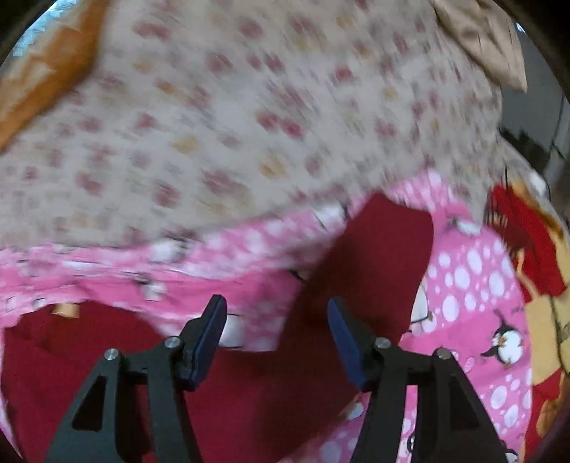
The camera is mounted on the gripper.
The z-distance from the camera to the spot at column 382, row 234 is 0.193 meters.
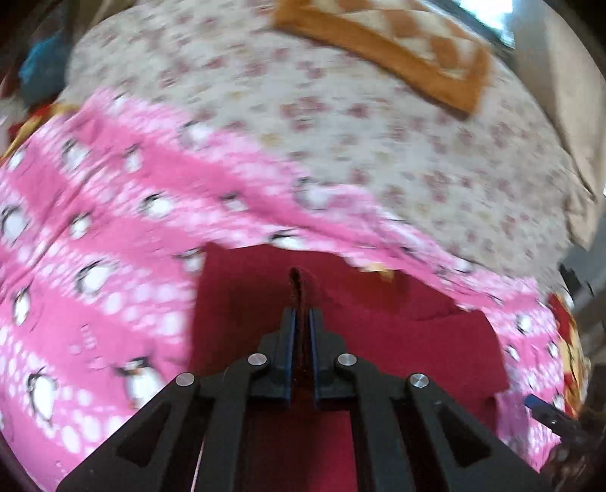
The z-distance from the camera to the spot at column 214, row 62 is 0.271 meters.
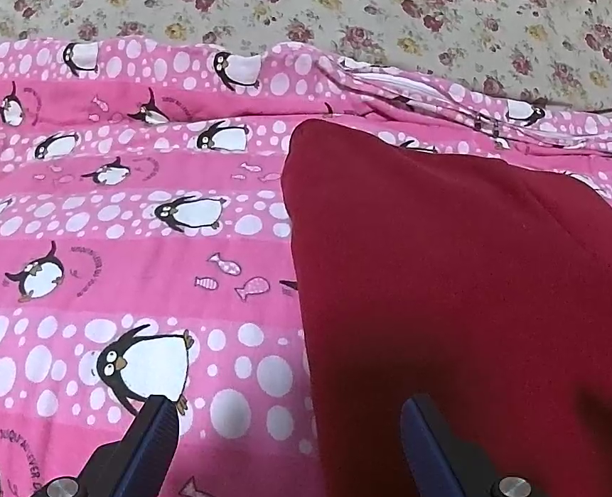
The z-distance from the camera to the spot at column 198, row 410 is 0.188 meters.
